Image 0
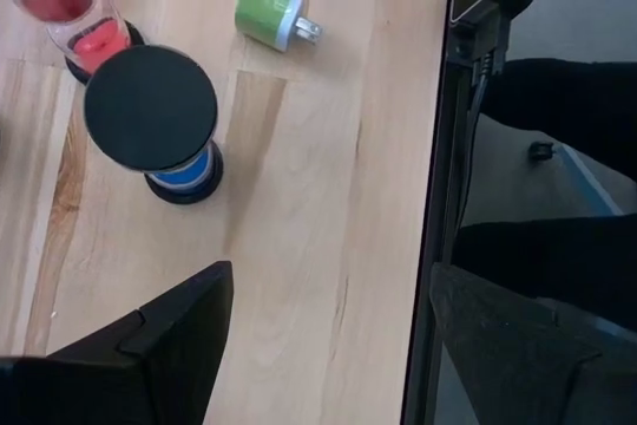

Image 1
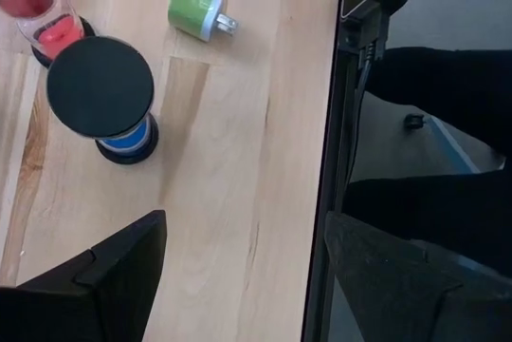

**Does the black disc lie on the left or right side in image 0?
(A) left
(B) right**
A

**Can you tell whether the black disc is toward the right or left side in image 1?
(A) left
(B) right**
A

